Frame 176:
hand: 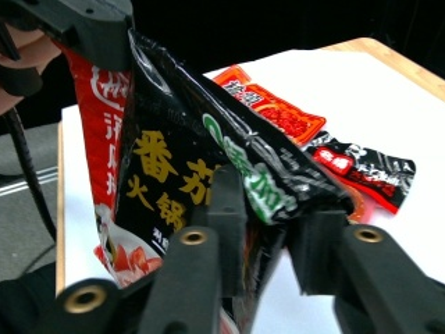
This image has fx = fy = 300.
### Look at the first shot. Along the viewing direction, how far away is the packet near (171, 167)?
It's about 12.7 cm away.

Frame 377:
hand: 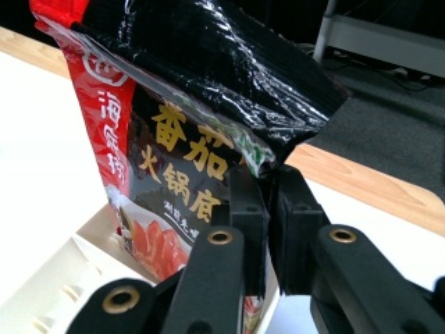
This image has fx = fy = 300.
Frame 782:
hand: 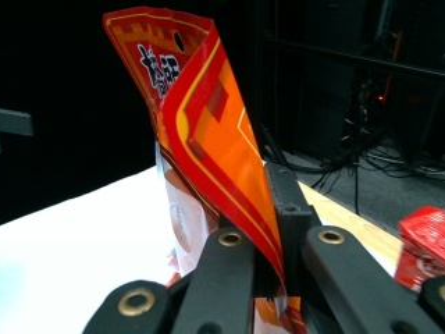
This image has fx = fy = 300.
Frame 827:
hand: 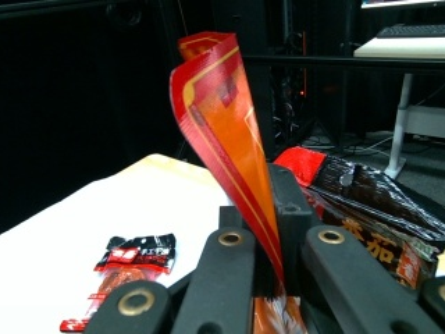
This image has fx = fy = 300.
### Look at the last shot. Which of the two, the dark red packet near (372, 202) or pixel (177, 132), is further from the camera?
Pixel (177, 132) is farther.

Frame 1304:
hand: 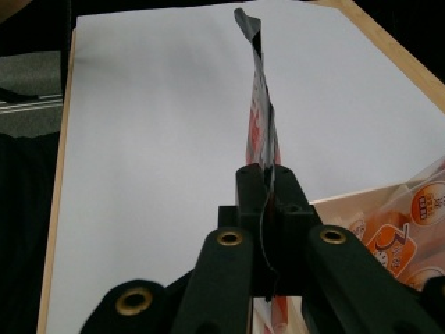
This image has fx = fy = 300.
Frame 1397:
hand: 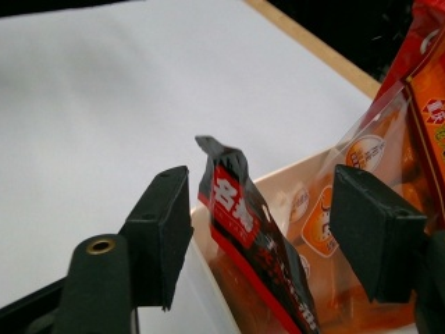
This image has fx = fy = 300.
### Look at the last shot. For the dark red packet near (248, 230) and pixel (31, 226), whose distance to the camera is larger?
It's pixel (31, 226).

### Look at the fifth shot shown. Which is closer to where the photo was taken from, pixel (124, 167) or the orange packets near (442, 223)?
The orange packets near (442, 223) is closer.

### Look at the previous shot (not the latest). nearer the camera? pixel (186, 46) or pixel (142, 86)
Pixel (142, 86) is the nearer one.

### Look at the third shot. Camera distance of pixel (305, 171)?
About 171.5 cm.

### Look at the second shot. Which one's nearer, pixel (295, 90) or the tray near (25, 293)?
Should be pixel (295, 90).

